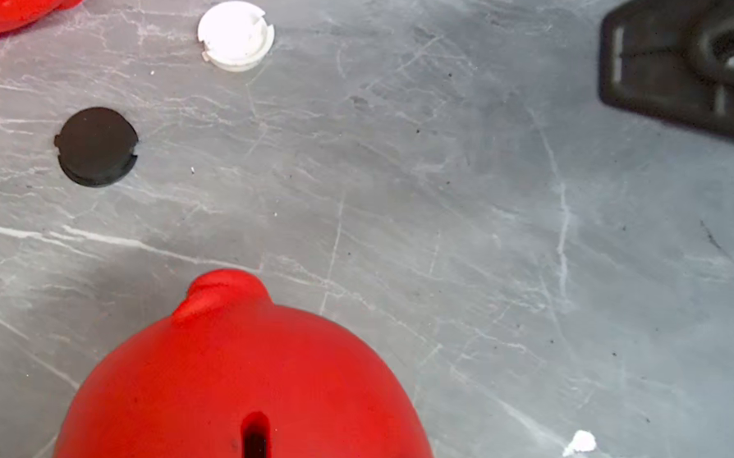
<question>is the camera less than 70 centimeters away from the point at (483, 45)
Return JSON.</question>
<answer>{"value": true}</answer>
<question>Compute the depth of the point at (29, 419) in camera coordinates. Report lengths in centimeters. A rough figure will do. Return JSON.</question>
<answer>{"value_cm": 18}</answer>
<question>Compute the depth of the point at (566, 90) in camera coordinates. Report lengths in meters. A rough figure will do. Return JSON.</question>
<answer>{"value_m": 0.29}</answer>
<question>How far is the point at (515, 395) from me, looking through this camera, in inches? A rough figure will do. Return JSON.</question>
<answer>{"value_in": 9}</answer>
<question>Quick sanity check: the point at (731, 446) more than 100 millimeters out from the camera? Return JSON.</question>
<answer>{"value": true}</answer>
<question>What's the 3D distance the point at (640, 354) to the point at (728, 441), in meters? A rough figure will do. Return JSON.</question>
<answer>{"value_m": 0.04}</answer>
